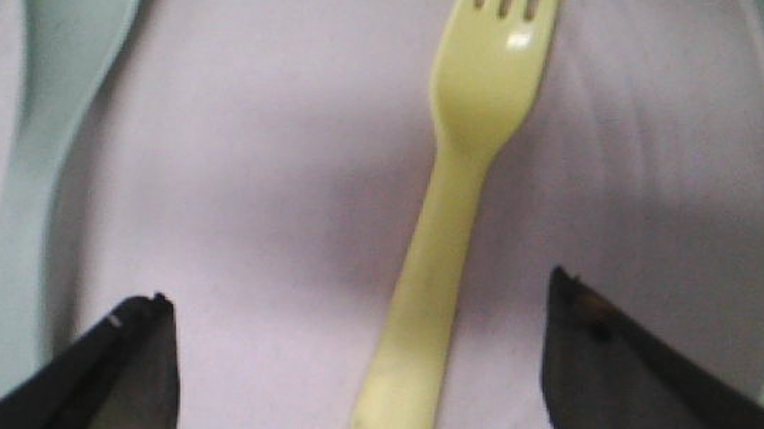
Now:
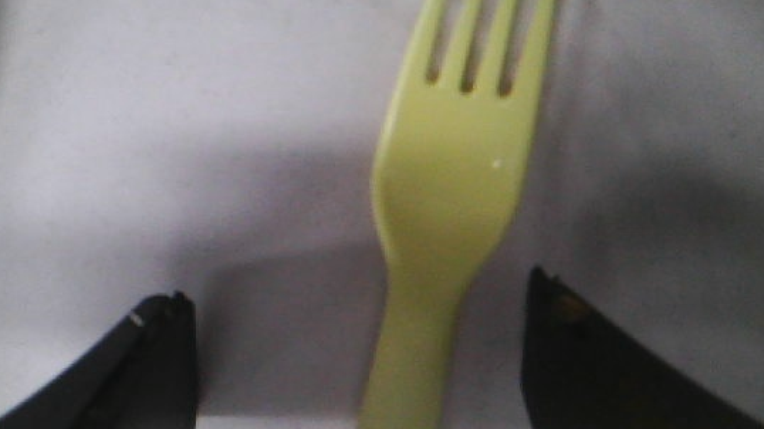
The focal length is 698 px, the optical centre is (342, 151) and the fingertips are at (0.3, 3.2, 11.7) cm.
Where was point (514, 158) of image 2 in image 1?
[534, 65]
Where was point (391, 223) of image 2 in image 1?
[441, 106]
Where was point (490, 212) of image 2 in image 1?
[514, 101]
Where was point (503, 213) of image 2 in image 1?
[523, 104]
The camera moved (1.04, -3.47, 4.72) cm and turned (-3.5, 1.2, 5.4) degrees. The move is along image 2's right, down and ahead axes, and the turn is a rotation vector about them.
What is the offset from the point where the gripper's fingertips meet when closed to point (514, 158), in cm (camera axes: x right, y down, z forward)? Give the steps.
Same point in image 1: (534, 65)
Lens distortion: small
Corrected for the turn = (534, 65) rotated by (3.5, -1.2, -5.4) degrees = (509, 5)
Shift in y = 5 − 158 = -153 px
Pixels from centre = 5 − 151 = -146 px
Depth = (focal length × move down − pixels from centre × move ahead) / shift = (698 × (-3.47) − (-146) × 4.72) / (-153) = (-2422.06 − (-689.12)) / (-153) = -1732.94 / (-153) = 11.3 cm
Right of the camera = (x − centre x) × depth / focal length = (514 − 342) × 11.3 / 698 = 2.8 cm
Down from the camera = (y − centre y) × depth / focal length = (158 − 151) × 11.3 / 698 = 0.1 cm
Offset = (right, down, depth) − fingertips = (2.8, 0.1, 11.3) − (0.3, 3.2, 11.7) = (2.5, -3.1, -0.4) cm
Would closing now pinch that exact spot? no
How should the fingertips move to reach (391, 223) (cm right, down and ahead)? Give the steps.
Same point in image 1: (441, 106)
Lens distortion: small
Corrected for the turn = (441, 106) rotated by (3.5, -1.2, -5.4) degrees = (420, 55)
Shift in y = 55 − 223 = -168 px
Pixels from centre = 55 − 151 = -96 px
Depth = (focal length × move down − pixels from centre × move ahead) / shift = (698 × (-3.47) − (-96) × 4.72) / (-168) = (-2422.06 − (-453.12)) / (-168) = -1968.94 / (-168) = 11.7 cm
Right of the camera = (x − centre x) × depth / focal length = (391 − 342) × 11.7 / 698 = 0.8 cm
Down from the camera = (y − centre y) × depth / focal length = (223 − 151) × 11.7 / 698 = 1.2 cm
Offset = (right, down, depth) − fingertips = (0.8, 1.2, 11.7) − (0.3, 3.2, 11.7) = (0.5, -2.0, 0.0) cm
Would closing now pinch that exact spot? no
